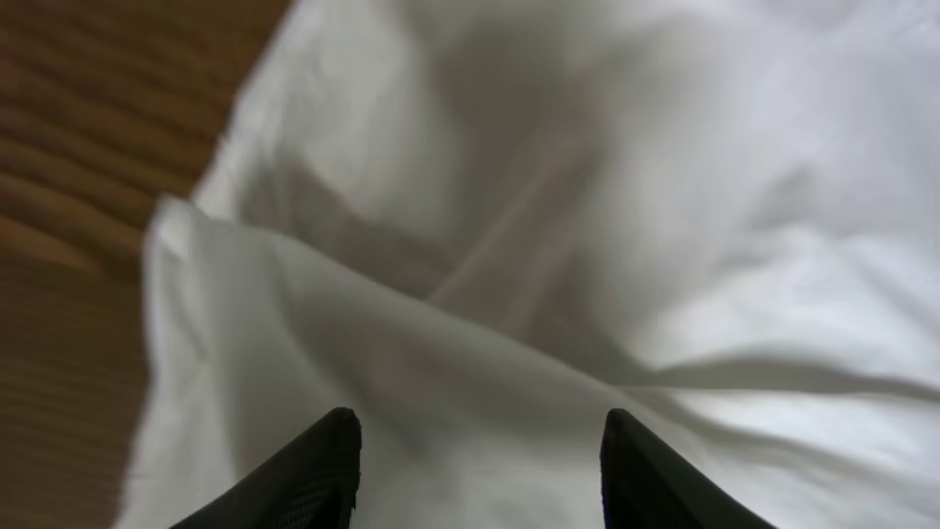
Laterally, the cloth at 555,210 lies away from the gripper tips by 0.03m right.
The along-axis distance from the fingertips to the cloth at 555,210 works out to 0.09m.
